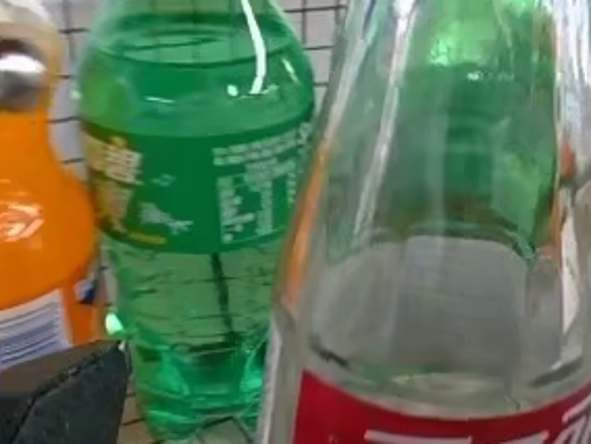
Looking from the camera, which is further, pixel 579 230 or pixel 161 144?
pixel 161 144

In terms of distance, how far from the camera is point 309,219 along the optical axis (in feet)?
0.360

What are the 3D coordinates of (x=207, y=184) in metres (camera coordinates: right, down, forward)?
(-0.021, -0.009, 0.199)

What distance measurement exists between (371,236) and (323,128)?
1.6 cm

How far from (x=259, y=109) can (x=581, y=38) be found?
105 millimetres

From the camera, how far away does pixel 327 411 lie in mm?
108

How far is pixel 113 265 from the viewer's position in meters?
0.218

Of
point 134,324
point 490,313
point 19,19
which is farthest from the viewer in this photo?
point 134,324

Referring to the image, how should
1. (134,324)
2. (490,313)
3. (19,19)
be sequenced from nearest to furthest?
(490,313)
(19,19)
(134,324)

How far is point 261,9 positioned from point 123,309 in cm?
8.7

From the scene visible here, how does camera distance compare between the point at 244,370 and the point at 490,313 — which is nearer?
the point at 490,313

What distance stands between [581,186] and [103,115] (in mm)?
128

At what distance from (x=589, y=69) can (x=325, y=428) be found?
0.058m

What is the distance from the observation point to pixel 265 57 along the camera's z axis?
20.1 cm

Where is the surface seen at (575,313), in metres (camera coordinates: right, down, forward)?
(0.038, 0.012, 0.107)

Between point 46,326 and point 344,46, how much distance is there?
0.120 m

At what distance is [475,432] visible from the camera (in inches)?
4.05

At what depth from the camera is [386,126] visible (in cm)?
10.2

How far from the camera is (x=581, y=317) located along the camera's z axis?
10.8 cm

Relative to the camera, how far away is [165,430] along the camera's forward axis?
242 millimetres

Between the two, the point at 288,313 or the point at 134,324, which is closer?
the point at 288,313

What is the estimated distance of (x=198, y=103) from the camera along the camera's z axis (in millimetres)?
195

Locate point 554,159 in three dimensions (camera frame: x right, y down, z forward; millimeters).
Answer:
(33, -8, 103)
